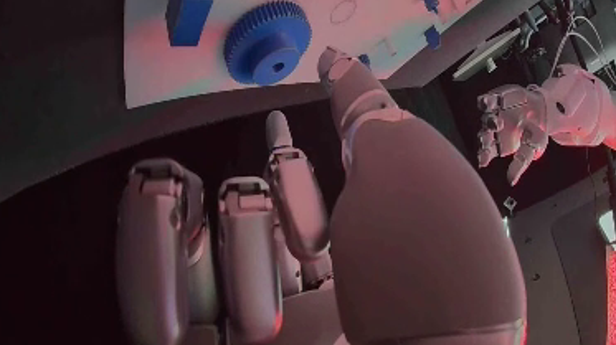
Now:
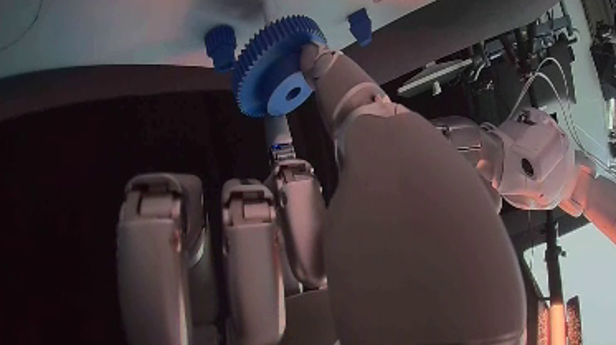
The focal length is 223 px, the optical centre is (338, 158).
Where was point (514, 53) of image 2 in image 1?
[554, 15]
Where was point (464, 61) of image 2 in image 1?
[513, 32]
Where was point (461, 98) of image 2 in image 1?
[517, 67]
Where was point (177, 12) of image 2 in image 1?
[343, 48]
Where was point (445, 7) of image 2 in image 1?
[483, 4]
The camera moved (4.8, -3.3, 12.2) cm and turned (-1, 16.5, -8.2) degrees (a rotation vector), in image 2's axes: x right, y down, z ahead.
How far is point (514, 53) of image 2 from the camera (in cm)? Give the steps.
Same point in image 1: (554, 15)
Lens distortion: too large to triangulate
Estimated depth ≈ 60.7 cm
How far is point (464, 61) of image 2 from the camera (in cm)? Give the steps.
Same point in image 1: (513, 32)
Lens distortion: too large to triangulate
Estimated depth ≈ 131.9 cm
